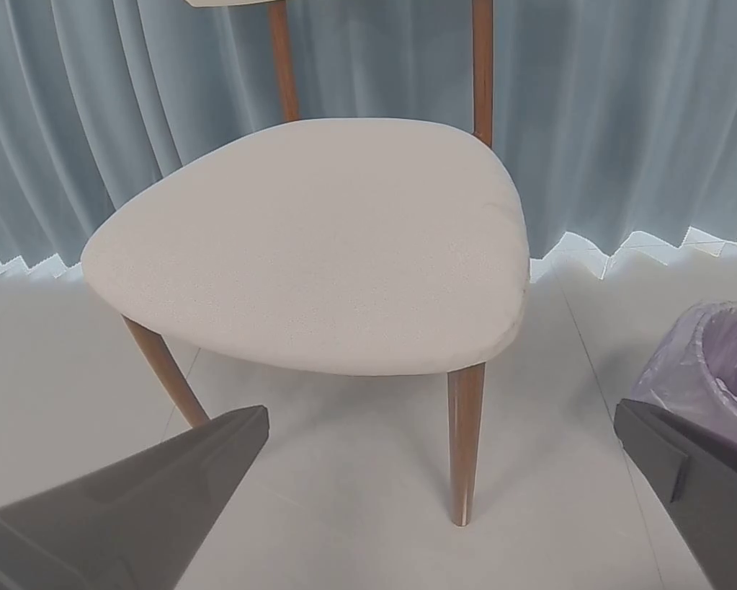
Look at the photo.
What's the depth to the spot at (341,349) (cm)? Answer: 22.6 cm
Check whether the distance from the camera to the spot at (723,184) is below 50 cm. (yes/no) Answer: No
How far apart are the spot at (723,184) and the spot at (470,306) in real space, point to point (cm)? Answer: 100.3 cm
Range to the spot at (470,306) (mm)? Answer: 227 mm
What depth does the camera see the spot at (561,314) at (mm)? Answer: 742 mm
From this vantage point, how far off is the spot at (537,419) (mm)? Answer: 597 mm
